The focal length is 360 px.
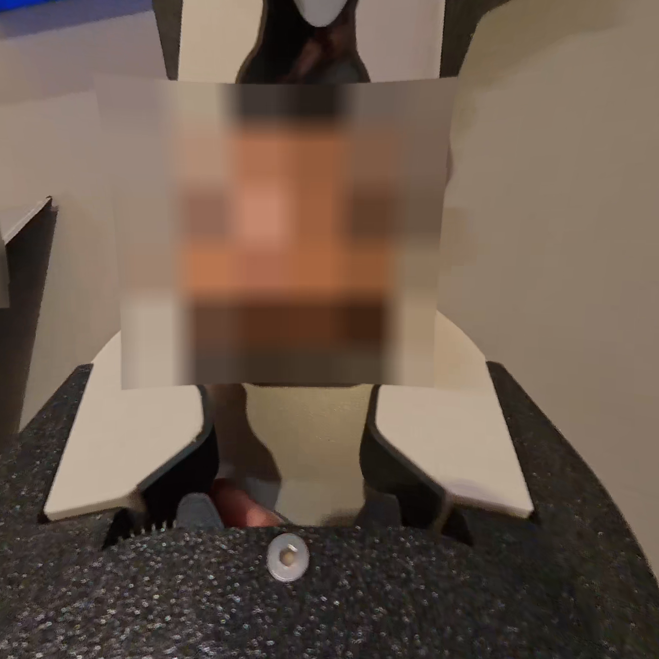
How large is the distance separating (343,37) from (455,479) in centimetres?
18.0

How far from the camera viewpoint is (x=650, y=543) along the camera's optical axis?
0.13 metres

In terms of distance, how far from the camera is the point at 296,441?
0.14 metres

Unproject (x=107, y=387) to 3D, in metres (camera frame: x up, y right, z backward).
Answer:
(-0.013, -0.052, -0.078)

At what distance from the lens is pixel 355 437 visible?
0.14 m

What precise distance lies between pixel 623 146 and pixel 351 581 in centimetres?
20.0

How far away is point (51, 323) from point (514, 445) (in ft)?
0.63

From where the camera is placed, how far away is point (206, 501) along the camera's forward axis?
59 mm

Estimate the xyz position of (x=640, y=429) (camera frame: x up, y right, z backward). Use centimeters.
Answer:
(-3.3, 10.3, -13.6)

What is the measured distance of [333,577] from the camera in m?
0.05

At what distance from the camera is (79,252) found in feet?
0.55

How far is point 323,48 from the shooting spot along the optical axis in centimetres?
15.6

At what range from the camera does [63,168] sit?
18.3 centimetres

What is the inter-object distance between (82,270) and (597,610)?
0.21 m

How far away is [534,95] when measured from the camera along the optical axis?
174 mm

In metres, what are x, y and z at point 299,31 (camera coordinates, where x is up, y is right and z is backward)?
(0.125, -0.014, -0.144)

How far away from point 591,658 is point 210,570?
47mm

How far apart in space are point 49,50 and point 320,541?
322 mm
